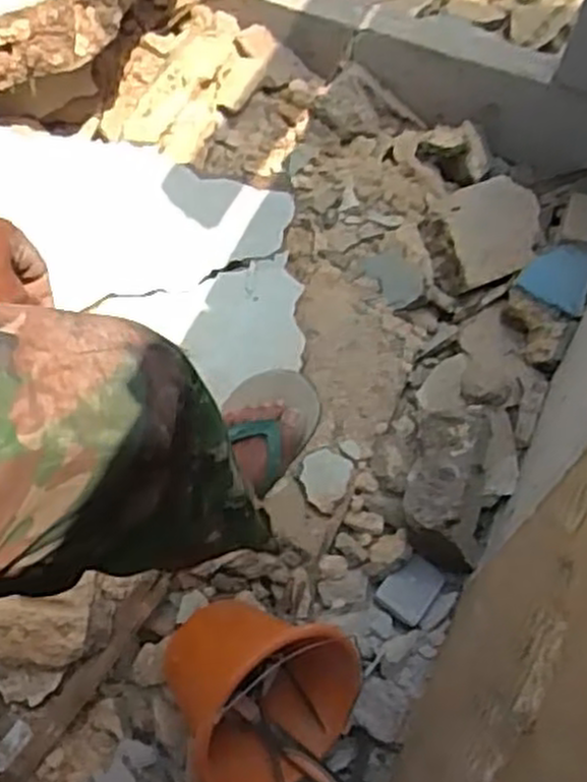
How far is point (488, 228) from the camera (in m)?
1.348
